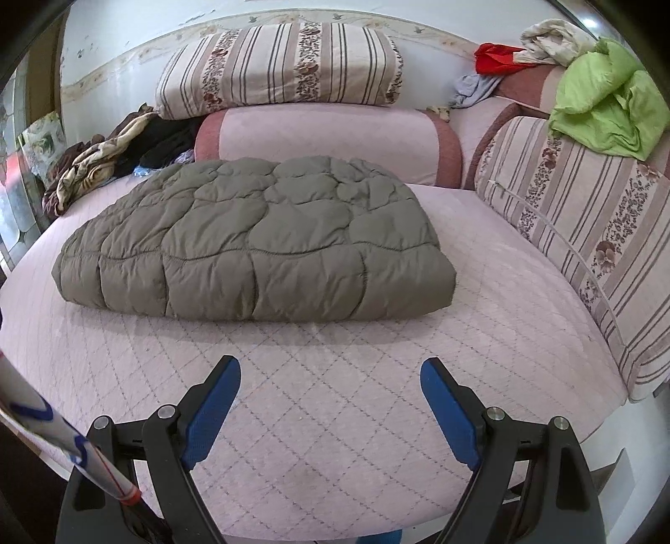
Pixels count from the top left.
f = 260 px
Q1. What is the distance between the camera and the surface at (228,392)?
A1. 93mm

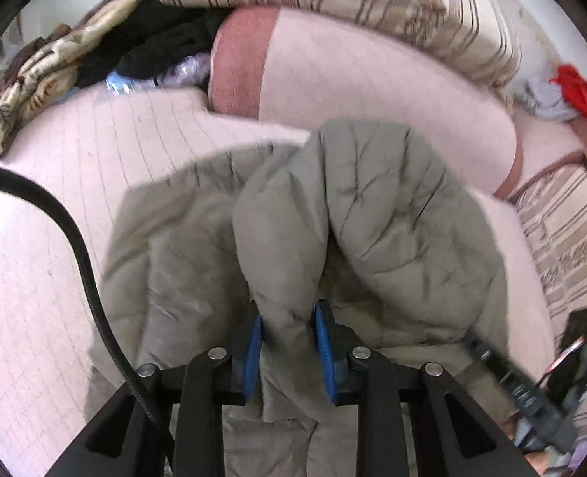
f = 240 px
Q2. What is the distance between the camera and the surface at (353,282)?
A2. 146mm

